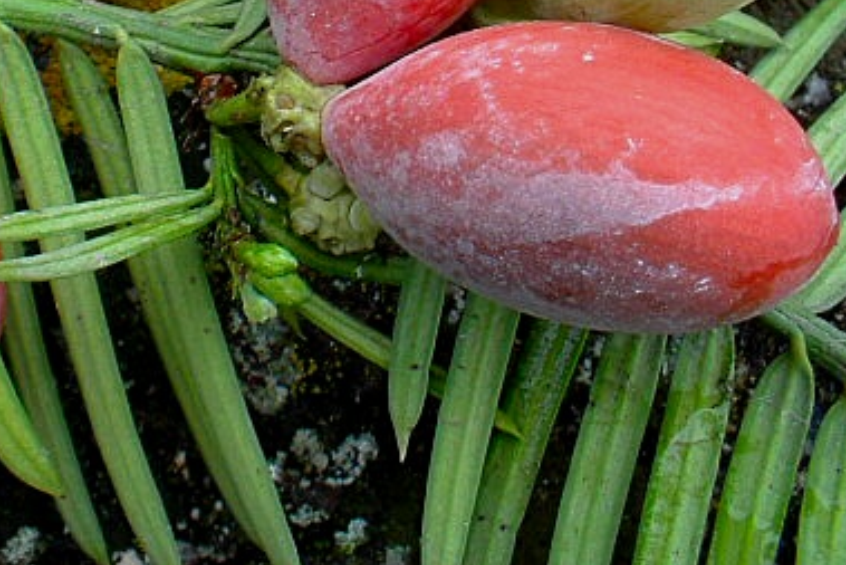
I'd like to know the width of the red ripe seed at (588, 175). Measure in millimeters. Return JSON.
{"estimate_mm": 14}

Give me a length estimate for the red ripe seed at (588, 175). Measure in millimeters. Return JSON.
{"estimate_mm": 26}

